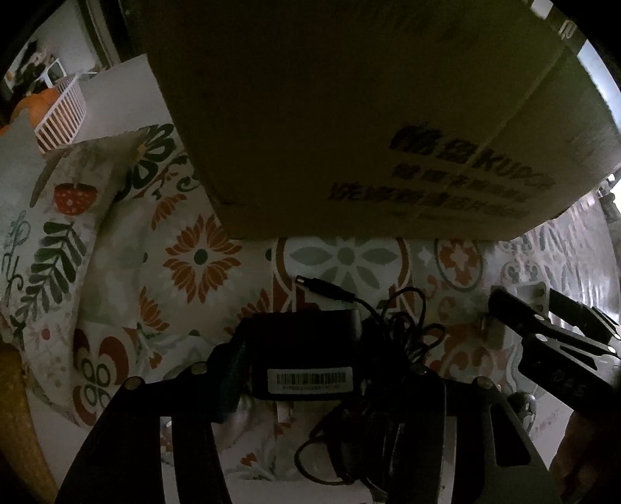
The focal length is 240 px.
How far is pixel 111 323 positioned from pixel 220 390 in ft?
0.406

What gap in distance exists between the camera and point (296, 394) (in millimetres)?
89

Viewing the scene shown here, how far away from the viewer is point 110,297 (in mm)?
127

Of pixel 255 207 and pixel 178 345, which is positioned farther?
pixel 178 345

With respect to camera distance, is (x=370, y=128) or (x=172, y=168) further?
(x=172, y=168)

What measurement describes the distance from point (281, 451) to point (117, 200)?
8.81 inches

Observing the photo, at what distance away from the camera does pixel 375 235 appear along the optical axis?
0.469 ft

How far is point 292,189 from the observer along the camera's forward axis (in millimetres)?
91

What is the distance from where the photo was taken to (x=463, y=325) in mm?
140

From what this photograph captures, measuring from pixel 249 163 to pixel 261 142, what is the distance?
0.011 meters

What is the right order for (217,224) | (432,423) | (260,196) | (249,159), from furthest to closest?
1. (217,224)
2. (260,196)
3. (249,159)
4. (432,423)

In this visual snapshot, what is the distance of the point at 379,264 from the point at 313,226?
5.2 cm

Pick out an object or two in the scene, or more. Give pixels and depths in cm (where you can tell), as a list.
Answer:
- black power adapter (306, 348): 9.5 cm
- leaf-patterned cushion (51, 232)
- big cardboard box (348, 116): 5.5 cm
- patterned tablecloth (202, 260): 14.0 cm

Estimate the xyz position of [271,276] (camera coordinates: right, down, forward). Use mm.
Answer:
(-22, 8, 141)

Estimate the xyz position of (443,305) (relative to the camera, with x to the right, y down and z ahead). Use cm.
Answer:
(9.3, 2.9, 14.3)

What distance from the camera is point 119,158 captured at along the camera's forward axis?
0.129 meters

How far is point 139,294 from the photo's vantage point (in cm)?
13.0

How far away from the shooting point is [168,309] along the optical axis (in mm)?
130
